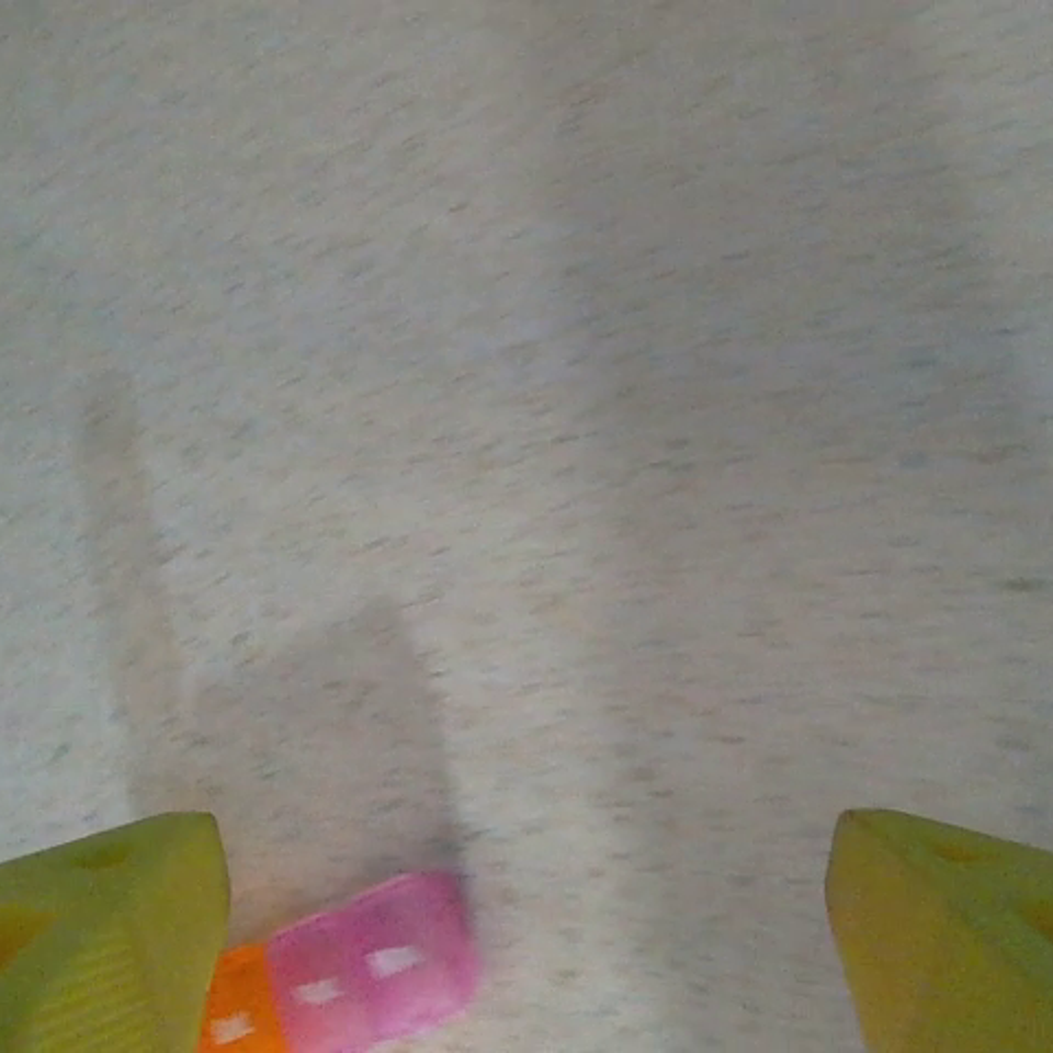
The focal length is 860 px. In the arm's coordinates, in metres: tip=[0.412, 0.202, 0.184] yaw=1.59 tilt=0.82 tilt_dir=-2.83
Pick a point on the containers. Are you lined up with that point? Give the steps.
Containers: pixel (345, 975)
Where the gripper would land if it went straight down: (699, 828)
Offset right in the image ≈ -0.101 m
Offset up in the image ≈ -0.040 m
Image right, in the arm's axes = (cos(yaw), sin(yaw)) = (cos(1.59), sin(1.59)) = (-0.019, 1.000)
Image up, in the arm's axes = (-sin(yaw), cos(yaw)) = (-1.000, -0.019)
Move = offset right * image right + offset up * image up = -0.101 * (-0.019, 1.000) + (-0.040) * (-1.000, -0.019) = (0.042, -0.100) m
Target = tip + move = (0.412, 0.202) + (0.042, -0.100) = (0.454, 0.102) m
Length of the move = sqrt(0.042^2 + (-0.100)^2) = 0.108 m
Lined up (within 0.02 m)? 0.108 >= 0.02, so no
